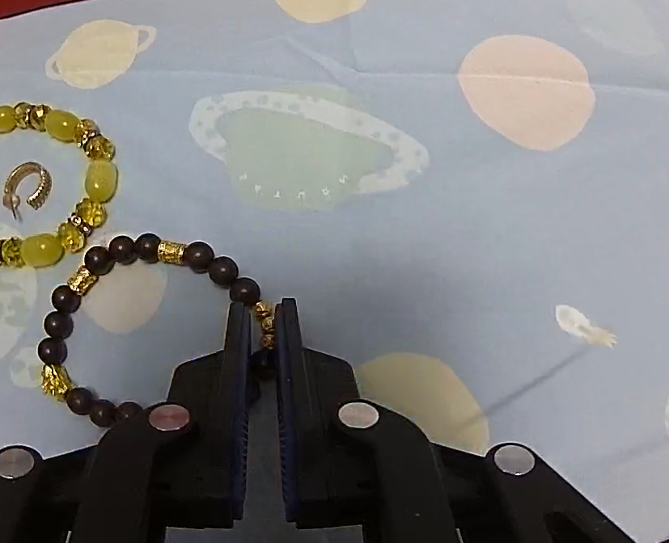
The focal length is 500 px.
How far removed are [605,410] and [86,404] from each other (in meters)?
0.14

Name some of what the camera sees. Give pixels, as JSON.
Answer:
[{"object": "dark bead bracelet", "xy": [116, 292]}]

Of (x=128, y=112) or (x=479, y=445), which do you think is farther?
(x=128, y=112)

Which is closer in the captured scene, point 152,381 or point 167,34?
point 152,381

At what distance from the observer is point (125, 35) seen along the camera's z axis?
0.16m

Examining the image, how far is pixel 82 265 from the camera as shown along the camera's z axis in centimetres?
13.4

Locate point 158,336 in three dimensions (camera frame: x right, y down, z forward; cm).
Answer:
(-4.7, 1.9, 13.0)

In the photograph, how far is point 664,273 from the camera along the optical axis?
132 mm

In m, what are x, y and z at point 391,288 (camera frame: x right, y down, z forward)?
(0.015, 0.005, 0.133)

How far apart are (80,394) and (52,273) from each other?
0.04m

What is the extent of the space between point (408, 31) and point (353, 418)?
132mm

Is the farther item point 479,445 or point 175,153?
point 175,153

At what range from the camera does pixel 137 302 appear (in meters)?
0.13

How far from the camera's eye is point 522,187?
141 millimetres

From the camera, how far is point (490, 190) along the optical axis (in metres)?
0.14

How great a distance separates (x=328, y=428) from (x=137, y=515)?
3.6cm

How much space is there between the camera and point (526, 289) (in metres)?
0.13

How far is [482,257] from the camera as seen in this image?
0.443ft
